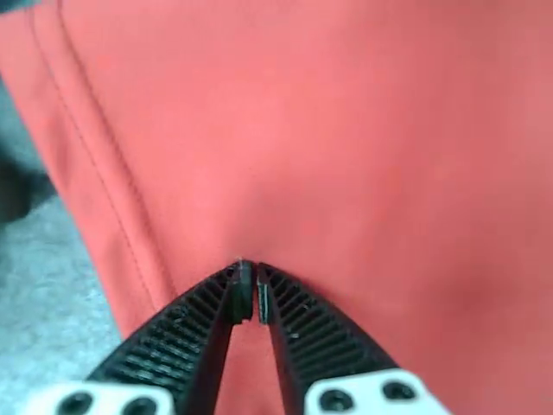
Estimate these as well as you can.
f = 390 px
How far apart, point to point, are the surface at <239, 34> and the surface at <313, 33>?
2.0 cm
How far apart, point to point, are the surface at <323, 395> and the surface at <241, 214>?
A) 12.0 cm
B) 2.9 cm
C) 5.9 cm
C
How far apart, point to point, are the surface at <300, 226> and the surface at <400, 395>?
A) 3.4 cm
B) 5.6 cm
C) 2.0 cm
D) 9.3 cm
B
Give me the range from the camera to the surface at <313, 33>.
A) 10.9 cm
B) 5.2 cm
A
